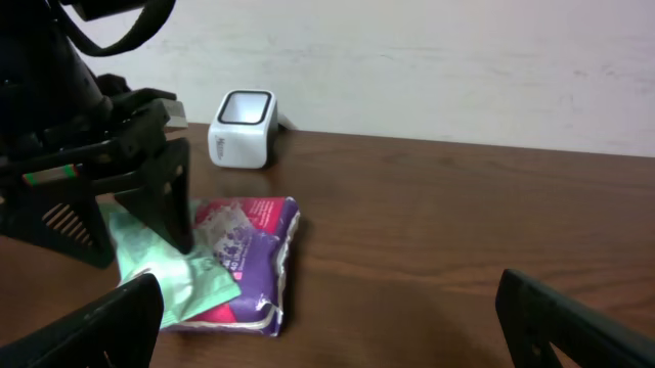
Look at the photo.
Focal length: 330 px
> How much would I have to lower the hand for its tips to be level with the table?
0.164 metres
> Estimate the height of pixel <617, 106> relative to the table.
0.076 metres
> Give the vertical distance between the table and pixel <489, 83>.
0.103 metres
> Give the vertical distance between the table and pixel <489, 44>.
0.160 metres
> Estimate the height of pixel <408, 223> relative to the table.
0.000 metres
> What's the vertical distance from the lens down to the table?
0.243 metres
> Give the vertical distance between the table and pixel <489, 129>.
0.027 metres
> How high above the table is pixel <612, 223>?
0.000 metres
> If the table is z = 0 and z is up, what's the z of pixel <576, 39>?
0.169 metres
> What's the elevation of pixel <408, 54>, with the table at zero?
0.141 metres
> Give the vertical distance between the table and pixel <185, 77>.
0.090 metres
